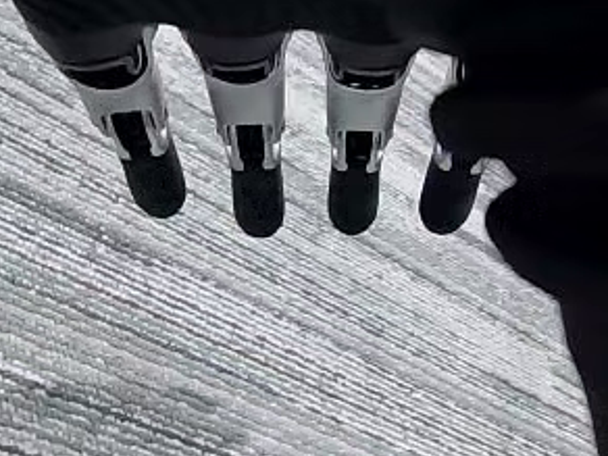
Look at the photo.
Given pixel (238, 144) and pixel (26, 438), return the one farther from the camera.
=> pixel (26, 438)
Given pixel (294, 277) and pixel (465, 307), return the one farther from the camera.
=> pixel (465, 307)
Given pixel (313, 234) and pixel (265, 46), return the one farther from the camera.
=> pixel (313, 234)
